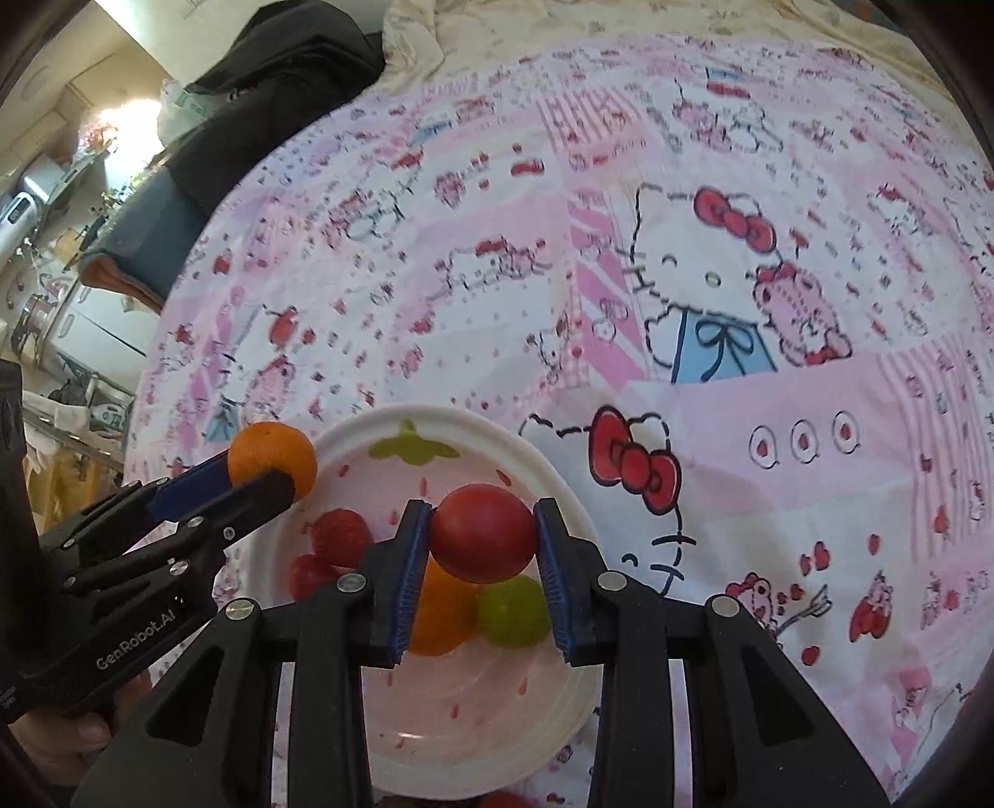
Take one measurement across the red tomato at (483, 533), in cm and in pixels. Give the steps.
True size ≈ 3.1 cm
Opposite edges: (479, 584), (487, 483)
Size in the image = √((487 − 479)² + (584 − 483)²) = 101 px
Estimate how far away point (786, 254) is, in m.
0.143
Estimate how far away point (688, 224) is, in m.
0.175
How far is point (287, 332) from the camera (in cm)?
26.7
